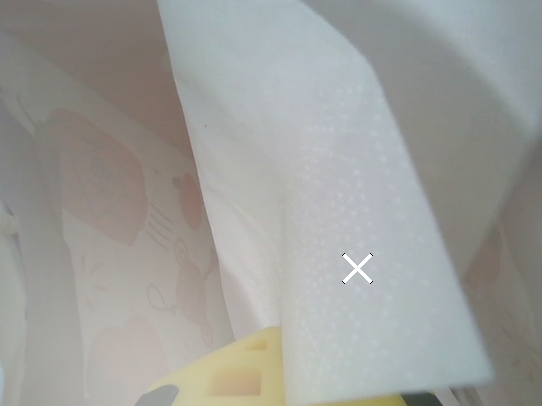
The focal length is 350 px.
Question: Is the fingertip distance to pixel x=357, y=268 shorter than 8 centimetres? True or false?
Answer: True

